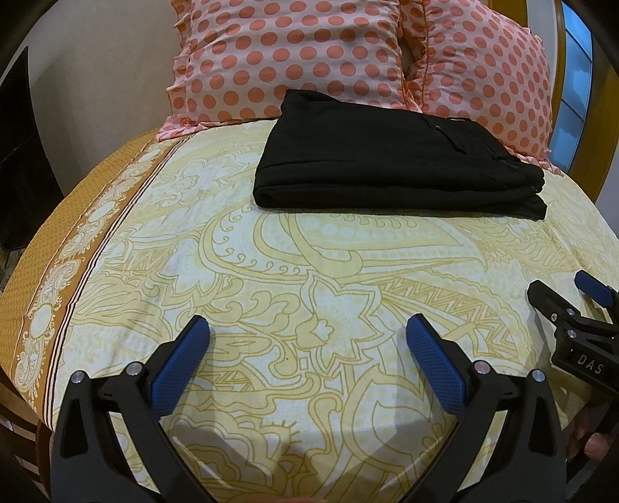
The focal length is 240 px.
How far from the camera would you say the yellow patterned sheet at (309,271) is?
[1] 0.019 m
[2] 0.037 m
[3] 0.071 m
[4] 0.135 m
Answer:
[4] 0.135 m
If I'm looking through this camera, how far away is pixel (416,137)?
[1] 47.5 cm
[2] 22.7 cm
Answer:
[2] 22.7 cm
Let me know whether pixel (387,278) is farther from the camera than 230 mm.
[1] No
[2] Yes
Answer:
[1] No
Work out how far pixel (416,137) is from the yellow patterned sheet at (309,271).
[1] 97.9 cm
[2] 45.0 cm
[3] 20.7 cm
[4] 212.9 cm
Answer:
[3] 20.7 cm
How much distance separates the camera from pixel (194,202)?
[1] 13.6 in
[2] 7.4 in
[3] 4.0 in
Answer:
[2] 7.4 in
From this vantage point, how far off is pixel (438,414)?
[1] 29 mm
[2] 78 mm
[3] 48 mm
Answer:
[2] 78 mm
